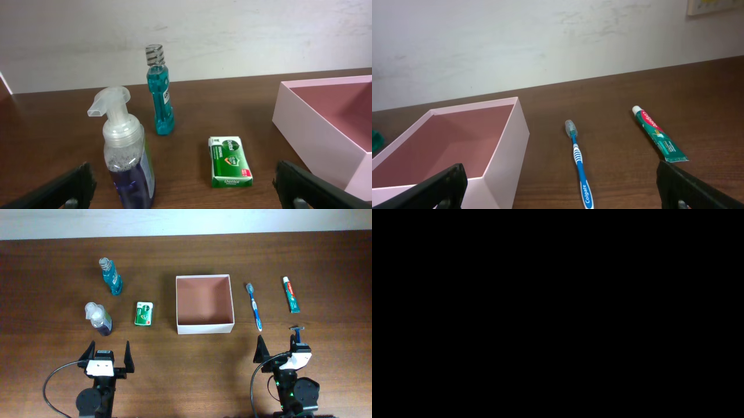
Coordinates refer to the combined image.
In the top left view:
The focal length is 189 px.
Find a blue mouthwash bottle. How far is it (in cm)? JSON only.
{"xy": [161, 93], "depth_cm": 34.4}
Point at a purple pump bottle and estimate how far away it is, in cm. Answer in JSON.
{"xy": [125, 157], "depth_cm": 19.1}
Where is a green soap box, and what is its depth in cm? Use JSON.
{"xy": [229, 161], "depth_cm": 27.9}
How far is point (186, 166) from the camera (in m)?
0.31
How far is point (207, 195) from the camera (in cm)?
26.5
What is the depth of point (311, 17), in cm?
54.3
